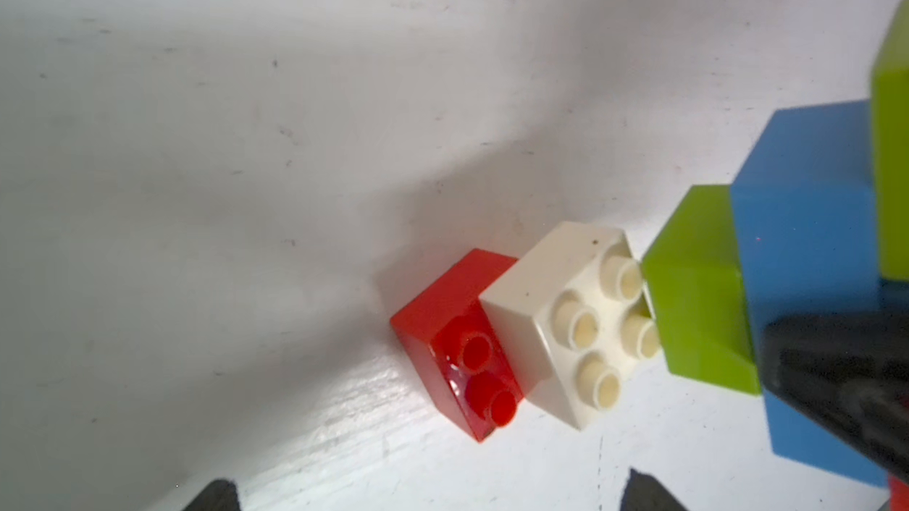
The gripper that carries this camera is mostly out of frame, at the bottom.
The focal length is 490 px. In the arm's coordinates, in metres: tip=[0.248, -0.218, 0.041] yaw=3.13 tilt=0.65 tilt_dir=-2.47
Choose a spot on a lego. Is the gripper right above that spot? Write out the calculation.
Lego: pixel (444, 331)
Spot straight below the gripper: (371, 431)
Error right in the image ≈ 0.009 m
Error up in the image ≈ 0.028 m
Image right, in the arm's axes = (cos(yaw), sin(yaw)) = (cos(3.13), sin(3.13)) = (-1.000, 0.012)
Image up, in the arm's axes = (-sin(yaw), cos(yaw)) = (-0.012, -1.000)
Move = error right × image right + error up × image up = 0.009 × (-1.000, 0.012) + 0.028 × (-0.012, -1.000) = (-0.009, -0.028) m
Target = tip + move = (0.248, -0.218) + (-0.009, -0.028) = (0.239, -0.246) m
Distance to move = √((-0.009)² + (-0.028)²) = 0.029 m
Lined up (within 0.02 m)? 0.029 ≥ 0.02, so no
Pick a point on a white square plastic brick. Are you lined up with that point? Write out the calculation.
White square plastic brick: pixel (569, 313)
Spot straight below the gripper: (371, 431)
Error right in the image ≈ 0.028 m
Error up in the image ≈ 0.033 m
Image right, in the arm's axes = (cos(yaw), sin(yaw)) = (cos(3.13), sin(3.13)) = (-1.000, 0.012)
Image up, in the arm's axes = (-sin(yaw), cos(yaw)) = (-0.012, -1.000)
Move = error right × image right + error up × image up = 0.028 × (-1.000, 0.012) + 0.033 × (-0.012, -1.000) = (-0.028, -0.033) m
Target = tip + move = (0.248, -0.218) + (-0.028, -0.033) = (0.220, -0.251) m
Distance to move = √((-0.028)² + (-0.033)²) = 0.043 m
Lined up (within 0.02 m)? 0.043 ≥ 0.02, so no
